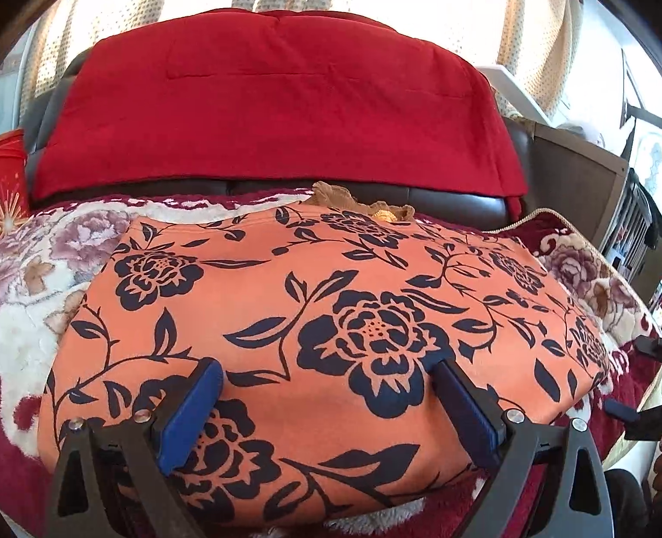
(1) Of the two, the surface at (x=280, y=275) and the surface at (x=333, y=464), which is closest to the camera?
Options: the surface at (x=280, y=275) | the surface at (x=333, y=464)
Solution: the surface at (x=333, y=464)
(2) Pick the farther one: the surface at (x=431, y=328) or the surface at (x=389, y=256).
Options: the surface at (x=389, y=256) | the surface at (x=431, y=328)
Solution: the surface at (x=389, y=256)
(3) Let me know the depth of the surface at (x=168, y=331).
Options: 4.7 inches | 1.3 inches | 2.4 inches
Solution: 4.7 inches
(4) Tell me the distance from the viewpoint to the surface at (x=284, y=374).
Options: 2.8 inches | 4.2 inches
Solution: 4.2 inches
(5) Could you tell me how far apart the surface at (x=403, y=132) and the surface at (x=389, y=256) really are?
Options: 25.1 inches | 16.6 inches
Solution: 16.6 inches
(6) How far does the surface at (x=403, y=132) lie from the point of view of this shot?
Options: 19.2 inches | 27.8 inches
Solution: 19.2 inches
